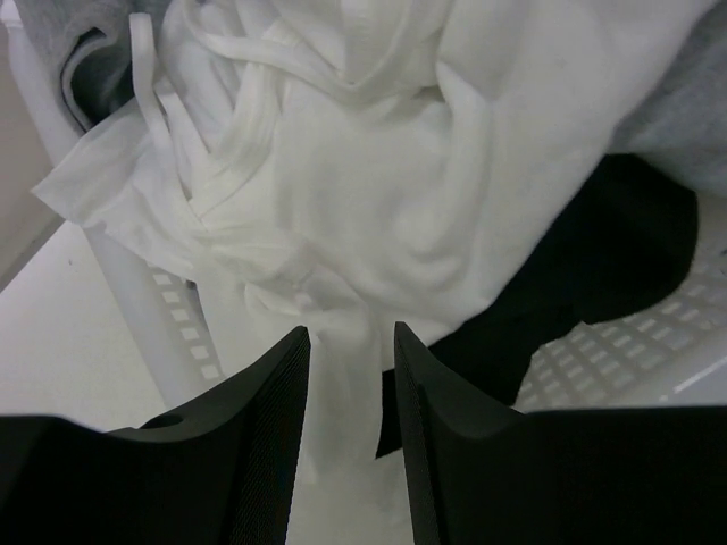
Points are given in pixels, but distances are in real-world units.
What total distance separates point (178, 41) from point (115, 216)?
85mm

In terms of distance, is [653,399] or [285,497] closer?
[285,497]

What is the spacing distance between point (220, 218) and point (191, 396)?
0.250 feet

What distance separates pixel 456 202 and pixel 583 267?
5.5 centimetres

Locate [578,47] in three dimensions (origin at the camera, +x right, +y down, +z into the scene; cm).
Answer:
(5.9, -6.4, 12.3)

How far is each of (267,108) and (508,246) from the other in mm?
114

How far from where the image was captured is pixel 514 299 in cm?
17.4

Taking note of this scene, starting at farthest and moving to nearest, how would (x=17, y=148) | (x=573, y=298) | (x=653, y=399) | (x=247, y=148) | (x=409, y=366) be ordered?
1. (x=17, y=148)
2. (x=247, y=148)
3. (x=573, y=298)
4. (x=653, y=399)
5. (x=409, y=366)

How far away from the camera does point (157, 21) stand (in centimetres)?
20.2

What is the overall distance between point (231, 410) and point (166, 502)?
2.7cm

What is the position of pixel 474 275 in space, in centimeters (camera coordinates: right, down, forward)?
(3.9, 0.0, 16.0)

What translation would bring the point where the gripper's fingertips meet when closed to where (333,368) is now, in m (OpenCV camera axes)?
(-0.007, 0.014, 0.013)

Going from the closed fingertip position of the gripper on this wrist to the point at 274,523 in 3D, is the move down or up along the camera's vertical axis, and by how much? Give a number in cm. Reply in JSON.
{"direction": "down", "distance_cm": 3.5}

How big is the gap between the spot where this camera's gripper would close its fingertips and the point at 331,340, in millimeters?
14

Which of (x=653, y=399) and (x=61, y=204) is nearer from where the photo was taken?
(x=653, y=399)

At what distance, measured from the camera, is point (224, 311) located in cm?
18.4

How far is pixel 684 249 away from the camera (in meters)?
0.146

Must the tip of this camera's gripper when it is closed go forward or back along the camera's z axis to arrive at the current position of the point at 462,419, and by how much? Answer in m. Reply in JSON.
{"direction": "back", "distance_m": 0.075}

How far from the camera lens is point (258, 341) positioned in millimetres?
175

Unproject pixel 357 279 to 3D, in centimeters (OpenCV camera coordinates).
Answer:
(-0.3, 0.1, 17.1)

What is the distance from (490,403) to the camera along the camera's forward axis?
0.083 m

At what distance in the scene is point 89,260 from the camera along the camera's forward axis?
0.368 m

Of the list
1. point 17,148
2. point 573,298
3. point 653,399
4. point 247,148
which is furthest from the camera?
point 17,148

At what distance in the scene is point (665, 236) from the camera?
14.9 centimetres

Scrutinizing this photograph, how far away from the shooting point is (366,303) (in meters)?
0.170

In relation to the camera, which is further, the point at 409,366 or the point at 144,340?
the point at 144,340

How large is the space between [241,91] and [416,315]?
0.120m
